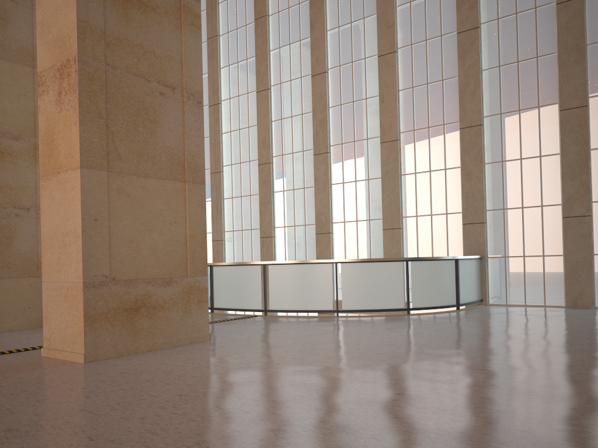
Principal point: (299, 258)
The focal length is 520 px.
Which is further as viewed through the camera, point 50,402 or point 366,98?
point 366,98

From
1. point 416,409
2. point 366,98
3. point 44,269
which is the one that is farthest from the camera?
point 366,98

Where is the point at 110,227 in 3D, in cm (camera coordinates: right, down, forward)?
(-358, -58, 979)

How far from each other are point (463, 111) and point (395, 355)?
41.6 feet

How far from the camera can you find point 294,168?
2371 centimetres

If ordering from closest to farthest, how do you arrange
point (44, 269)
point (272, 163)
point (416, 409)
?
point (416, 409) < point (44, 269) < point (272, 163)

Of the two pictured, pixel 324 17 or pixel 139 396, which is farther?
pixel 324 17

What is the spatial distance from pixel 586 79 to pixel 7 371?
1774 cm

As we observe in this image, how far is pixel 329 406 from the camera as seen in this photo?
6.07 metres

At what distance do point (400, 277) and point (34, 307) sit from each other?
10.9m

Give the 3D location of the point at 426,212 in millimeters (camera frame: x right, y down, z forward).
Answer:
(4886, -1764, 19879)

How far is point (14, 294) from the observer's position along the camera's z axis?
1466cm

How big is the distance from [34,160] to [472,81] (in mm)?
14840

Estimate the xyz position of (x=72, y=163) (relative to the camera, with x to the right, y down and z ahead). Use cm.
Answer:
(-414, -174, 946)

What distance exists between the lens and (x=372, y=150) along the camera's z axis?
21.3m

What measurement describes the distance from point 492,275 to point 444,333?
759 cm

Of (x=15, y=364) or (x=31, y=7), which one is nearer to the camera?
(x=15, y=364)

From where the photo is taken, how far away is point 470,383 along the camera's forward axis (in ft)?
23.0

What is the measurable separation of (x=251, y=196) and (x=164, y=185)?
14.6m

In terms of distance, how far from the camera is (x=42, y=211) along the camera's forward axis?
1014cm

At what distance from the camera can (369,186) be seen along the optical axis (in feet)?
69.9

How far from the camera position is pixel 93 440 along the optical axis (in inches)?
201

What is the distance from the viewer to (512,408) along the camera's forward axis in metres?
5.82
